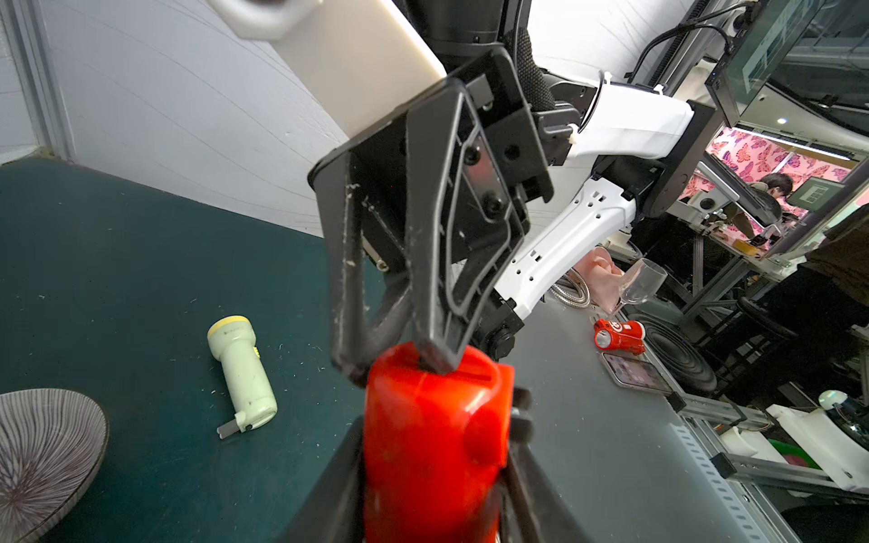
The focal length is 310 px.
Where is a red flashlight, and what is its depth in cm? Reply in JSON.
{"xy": [432, 446], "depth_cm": 6.8}
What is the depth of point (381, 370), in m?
0.077
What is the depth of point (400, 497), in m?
0.070
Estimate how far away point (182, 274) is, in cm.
43.7
